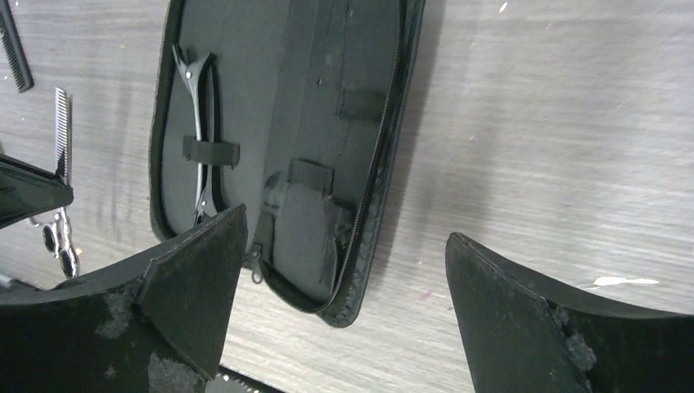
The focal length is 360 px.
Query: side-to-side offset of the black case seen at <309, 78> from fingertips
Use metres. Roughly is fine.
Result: 0.02 m to the left.
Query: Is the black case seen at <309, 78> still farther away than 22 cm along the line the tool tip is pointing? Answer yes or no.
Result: No
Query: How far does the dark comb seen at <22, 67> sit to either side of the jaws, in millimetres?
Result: Around 315 mm to the left.
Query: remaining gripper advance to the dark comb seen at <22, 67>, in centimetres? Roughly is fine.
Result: 23 cm or so.
